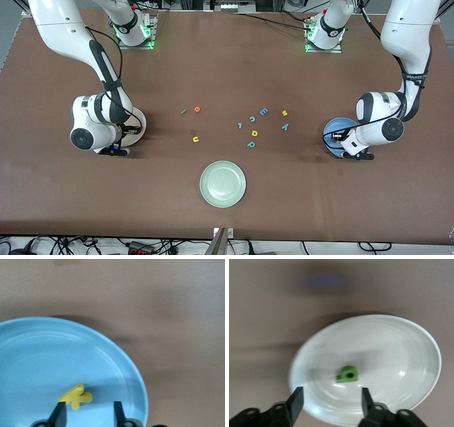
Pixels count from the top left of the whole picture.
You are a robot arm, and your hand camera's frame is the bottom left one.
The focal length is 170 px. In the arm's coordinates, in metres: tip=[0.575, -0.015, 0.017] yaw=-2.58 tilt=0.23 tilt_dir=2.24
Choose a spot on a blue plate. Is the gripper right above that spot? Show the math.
Blue plate: at (11, 366)
Where the gripper would land: (90, 400)
Gap right in the image: about -0.077 m
Gap up in the image: about 0.040 m
Image right, in the arm's axes = (cos(yaw), sin(yaw)) = (cos(-2.58), sin(-2.58)) = (-0.846, -0.533)
Image up, in the arm's axes = (-sin(yaw), cos(yaw)) = (0.533, -0.846)
Move = gap right * image right + gap up * image up = -0.077 * (-0.846, -0.533) + 0.040 * (0.533, -0.846) = (0.086, 0.007) m
New position = tip + move = (0.575, -0.015) + (0.086, 0.007) = (0.661, -0.008) m
Length of the move = sqrt(0.086^2 + 0.007^2) = 0.086 m
Lined up (within 0.02 m)? 0.086 >= 0.02, so no
